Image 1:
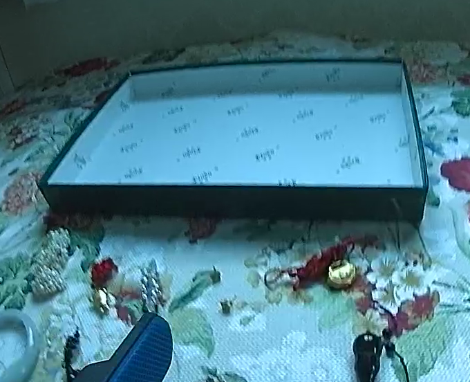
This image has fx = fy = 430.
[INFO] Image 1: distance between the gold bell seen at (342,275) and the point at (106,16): 0.661 metres
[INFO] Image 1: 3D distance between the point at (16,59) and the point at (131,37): 0.305 metres
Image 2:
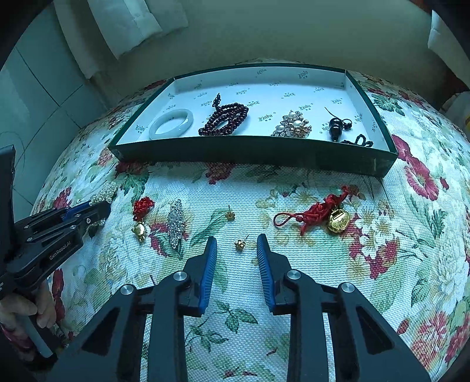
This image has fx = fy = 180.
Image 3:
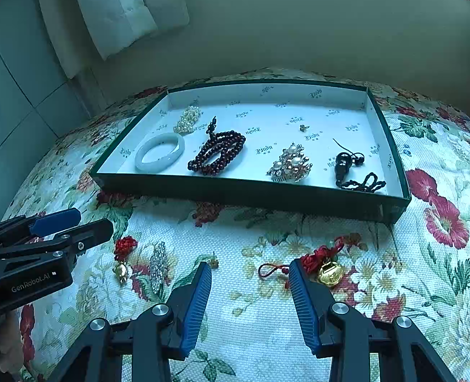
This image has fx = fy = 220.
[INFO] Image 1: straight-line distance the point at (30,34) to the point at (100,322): 0.717 metres
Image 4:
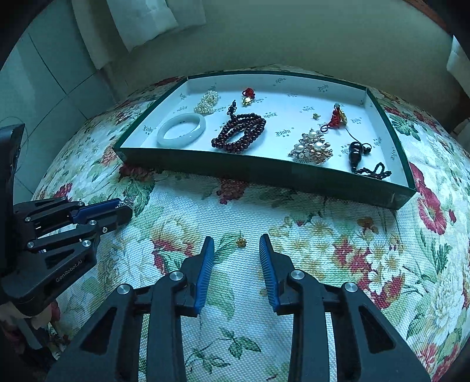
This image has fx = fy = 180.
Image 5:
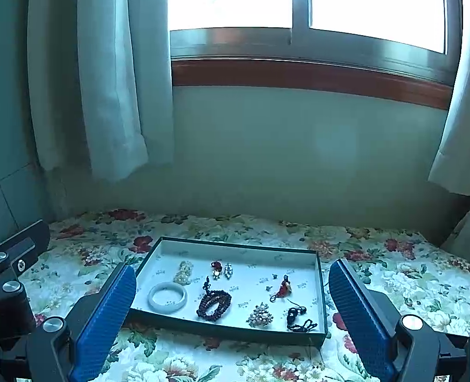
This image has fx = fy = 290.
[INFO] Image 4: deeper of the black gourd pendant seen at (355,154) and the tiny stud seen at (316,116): the tiny stud
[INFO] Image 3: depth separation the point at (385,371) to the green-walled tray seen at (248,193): 0.133 metres
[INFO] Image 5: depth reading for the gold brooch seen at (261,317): 0.419 metres
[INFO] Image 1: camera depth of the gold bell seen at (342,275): 0.263 metres
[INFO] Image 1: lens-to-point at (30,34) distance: 0.766 metres
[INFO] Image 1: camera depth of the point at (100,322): 0.280 metres
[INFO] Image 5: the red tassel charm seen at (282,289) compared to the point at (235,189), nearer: the red tassel charm seen at (282,289)
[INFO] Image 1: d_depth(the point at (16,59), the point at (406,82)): 0.430 metres
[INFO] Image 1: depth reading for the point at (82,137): 0.425 metres
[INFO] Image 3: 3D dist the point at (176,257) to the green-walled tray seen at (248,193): 0.078 metres
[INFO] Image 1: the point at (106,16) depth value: 0.713 metres
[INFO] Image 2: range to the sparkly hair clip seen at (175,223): 0.141 metres
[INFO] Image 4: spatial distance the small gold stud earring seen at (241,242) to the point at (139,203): 0.116 metres
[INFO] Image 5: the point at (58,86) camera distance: 0.625 metres
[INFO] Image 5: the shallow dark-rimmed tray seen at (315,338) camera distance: 0.361 metres
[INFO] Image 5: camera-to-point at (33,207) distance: 0.777 metres
